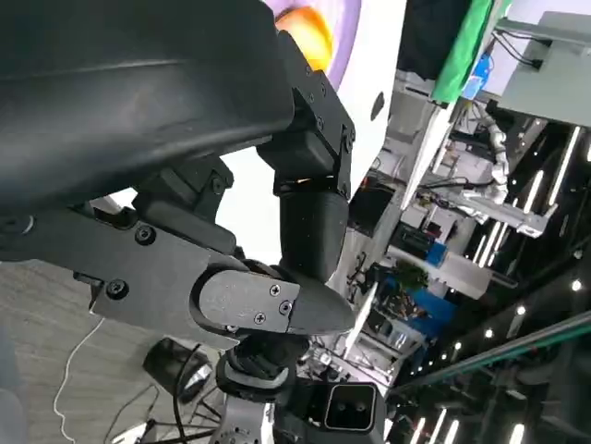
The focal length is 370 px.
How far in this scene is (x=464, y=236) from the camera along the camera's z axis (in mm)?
5031

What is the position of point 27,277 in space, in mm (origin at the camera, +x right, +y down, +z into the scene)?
(-768, 151, 1010)

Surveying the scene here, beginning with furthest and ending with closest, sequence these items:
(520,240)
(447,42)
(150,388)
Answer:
(520,240) > (150,388) > (447,42)

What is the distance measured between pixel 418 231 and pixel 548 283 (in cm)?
180.9

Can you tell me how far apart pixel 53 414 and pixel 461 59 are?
5.856ft

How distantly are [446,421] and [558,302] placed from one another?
2.075 meters

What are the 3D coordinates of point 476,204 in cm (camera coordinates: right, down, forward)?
(106.8, -11.4, 220.5)

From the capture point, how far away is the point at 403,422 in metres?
4.833

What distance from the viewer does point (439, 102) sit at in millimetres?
1004

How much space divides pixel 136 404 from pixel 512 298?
431.3 cm

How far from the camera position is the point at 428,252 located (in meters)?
5.050

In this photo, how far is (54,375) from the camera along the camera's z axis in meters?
1.260

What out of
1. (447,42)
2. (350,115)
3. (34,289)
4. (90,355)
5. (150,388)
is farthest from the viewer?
(150,388)

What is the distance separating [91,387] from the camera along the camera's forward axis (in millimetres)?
1464

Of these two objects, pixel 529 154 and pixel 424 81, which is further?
pixel 529 154

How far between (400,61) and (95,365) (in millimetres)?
1538

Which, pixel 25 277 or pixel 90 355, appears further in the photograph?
pixel 90 355

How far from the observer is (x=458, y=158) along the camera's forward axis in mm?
3953

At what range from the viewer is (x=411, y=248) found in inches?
201.78

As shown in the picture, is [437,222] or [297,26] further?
[437,222]

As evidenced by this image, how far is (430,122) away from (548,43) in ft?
2.051

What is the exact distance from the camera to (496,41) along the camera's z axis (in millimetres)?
1374

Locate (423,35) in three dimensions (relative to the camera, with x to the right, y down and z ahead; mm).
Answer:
(296, -454, 869)
